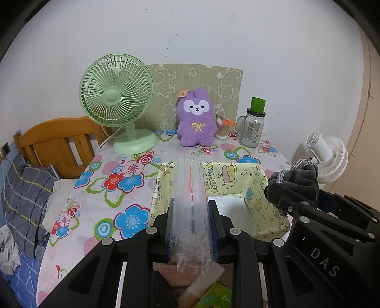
**What distance is the purple plush seen at (197, 117) from the camera at?
(A) 471 millimeters
(B) 140 millimeters
(C) 257 millimeters**
A

**Quick sanity check: the green fan seen at (116, 99) more than 200 millimeters out from the camera?
(A) No
(B) Yes**
B

**Please determine how far apart the purple plush seen at (197, 117) and the spot at pixel (217, 221) are.
(A) 279 millimeters
(B) 432 millimeters**
B

**Is the spot at pixel (217, 221) or is the spot at pixel (256, 274) the farther one from the camera?
(A) the spot at pixel (256, 274)
(B) the spot at pixel (217, 221)**
B

**More than 100 millimeters between the camera and the spot at pixel (117, 216)?
(A) No
(B) Yes**
B

**Need depth of the green printed board seen at (228, 85) from the camera.
(A) 510 millimeters
(B) 993 millimeters**
A

**Length of the straight line joining the green printed board seen at (228, 85) and the green fan seen at (116, 99)?
(A) 200 millimeters
(B) 422 millimeters**
B

